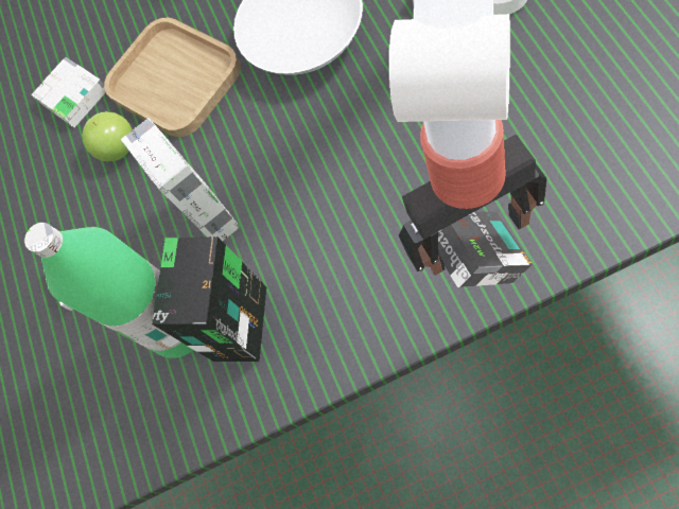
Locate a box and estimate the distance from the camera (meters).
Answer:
[210, 299], 0.790 meters

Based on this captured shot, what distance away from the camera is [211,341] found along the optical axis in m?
0.852

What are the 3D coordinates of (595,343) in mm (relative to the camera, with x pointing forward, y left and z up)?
(1684, -588, -203)

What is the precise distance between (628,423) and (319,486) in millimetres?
706

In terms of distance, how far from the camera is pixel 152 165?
863 mm

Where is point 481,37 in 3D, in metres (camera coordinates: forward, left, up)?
(0.428, -0.083, 0.126)

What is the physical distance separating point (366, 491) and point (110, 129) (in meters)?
1.031

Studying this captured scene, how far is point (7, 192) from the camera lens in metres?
1.130

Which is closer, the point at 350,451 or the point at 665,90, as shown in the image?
the point at 665,90

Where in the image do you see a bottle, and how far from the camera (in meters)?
(103, 282), 0.749 meters

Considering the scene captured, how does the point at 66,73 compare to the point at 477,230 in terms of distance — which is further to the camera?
the point at 66,73

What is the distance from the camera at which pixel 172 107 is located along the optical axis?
1115mm

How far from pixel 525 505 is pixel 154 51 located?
1192mm

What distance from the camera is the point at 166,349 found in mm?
926

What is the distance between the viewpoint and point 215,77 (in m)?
1.117

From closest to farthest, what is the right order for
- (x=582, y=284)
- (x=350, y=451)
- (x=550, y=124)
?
(x=582, y=284) → (x=550, y=124) → (x=350, y=451)

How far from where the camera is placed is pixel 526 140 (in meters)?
0.966

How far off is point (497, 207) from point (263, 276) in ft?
1.045

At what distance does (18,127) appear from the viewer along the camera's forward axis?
1174 mm
